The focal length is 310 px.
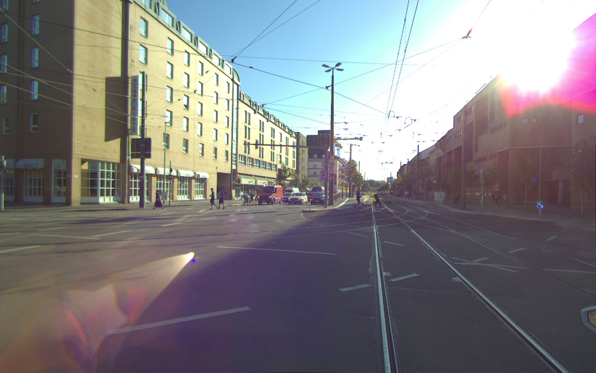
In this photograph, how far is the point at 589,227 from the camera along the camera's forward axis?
13848mm

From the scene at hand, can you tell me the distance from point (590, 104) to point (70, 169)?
176 ft

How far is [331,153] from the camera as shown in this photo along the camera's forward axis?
3268 centimetres

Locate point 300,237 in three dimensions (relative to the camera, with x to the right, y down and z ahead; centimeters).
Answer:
(0, 144, 935)

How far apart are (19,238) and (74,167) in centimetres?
2003

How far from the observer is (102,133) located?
28083 millimetres

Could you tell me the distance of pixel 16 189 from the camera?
27.4 m

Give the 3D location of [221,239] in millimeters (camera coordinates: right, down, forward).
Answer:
(-2343, 1446, 9036)

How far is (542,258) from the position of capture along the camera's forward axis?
7066mm

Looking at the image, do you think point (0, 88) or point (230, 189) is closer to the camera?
point (0, 88)

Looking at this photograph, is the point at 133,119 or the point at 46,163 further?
the point at 133,119

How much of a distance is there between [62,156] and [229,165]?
2835 centimetres

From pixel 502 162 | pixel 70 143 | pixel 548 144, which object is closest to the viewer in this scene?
pixel 70 143

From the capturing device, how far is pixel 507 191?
157ft

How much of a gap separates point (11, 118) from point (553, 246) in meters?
39.2

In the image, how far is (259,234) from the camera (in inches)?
403

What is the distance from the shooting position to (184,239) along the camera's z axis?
352 inches

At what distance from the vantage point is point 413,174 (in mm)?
57096

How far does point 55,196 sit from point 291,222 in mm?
24338

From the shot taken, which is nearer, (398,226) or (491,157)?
(398,226)

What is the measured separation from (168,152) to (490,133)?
52591 mm

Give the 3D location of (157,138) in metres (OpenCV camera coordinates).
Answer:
(-16.41, -5.55, 35.10)

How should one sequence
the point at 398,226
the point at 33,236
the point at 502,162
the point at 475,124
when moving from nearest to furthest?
the point at 33,236
the point at 398,226
the point at 502,162
the point at 475,124
